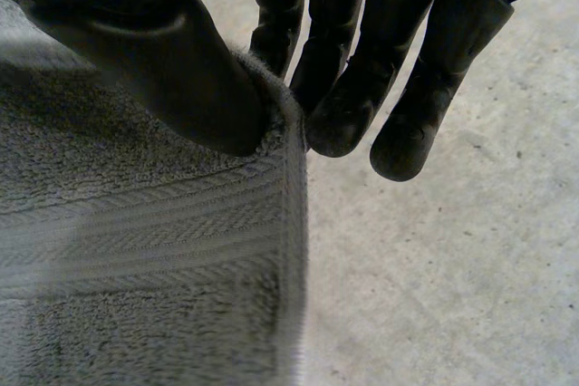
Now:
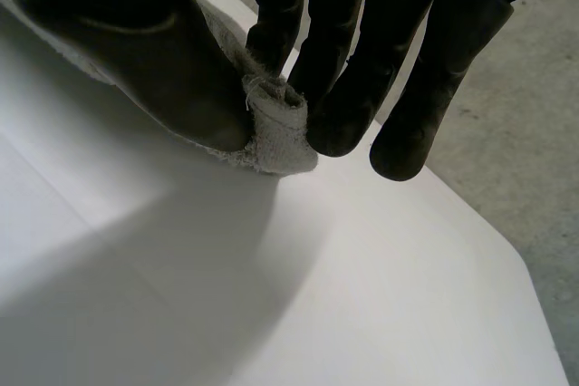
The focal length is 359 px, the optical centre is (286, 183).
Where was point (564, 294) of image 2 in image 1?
out of view
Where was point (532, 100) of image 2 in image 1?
[387, 370]
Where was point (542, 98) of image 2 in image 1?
[394, 370]
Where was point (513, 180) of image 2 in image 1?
out of view
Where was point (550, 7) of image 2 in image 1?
[391, 298]
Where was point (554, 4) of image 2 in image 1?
[393, 296]
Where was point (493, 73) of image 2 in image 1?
[355, 342]
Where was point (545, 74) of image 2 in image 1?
[395, 350]
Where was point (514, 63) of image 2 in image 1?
[370, 337]
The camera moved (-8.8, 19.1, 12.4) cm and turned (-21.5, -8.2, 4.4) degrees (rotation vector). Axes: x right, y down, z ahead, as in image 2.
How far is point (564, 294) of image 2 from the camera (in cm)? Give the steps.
Match in image 1: out of view, so can't triangulate
Depth ≈ 60.3 cm
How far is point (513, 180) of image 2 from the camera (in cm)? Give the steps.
Match in image 1: out of view, so can't triangulate
Depth ≈ 57.8 cm
